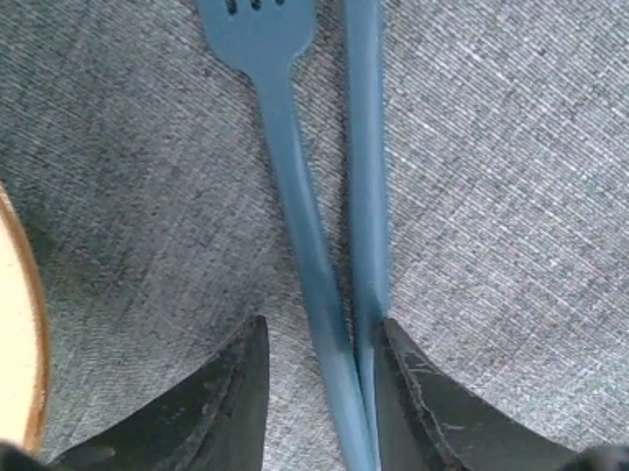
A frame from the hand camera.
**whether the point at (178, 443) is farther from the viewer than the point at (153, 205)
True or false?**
False

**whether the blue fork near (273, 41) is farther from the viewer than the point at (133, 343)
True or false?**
False

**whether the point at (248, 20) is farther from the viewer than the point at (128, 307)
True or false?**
False

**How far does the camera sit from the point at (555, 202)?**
Roughly 5.7 inches

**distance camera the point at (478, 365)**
Roughly 6.3 inches

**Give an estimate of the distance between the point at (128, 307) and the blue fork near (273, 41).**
Roughly 2.8 inches

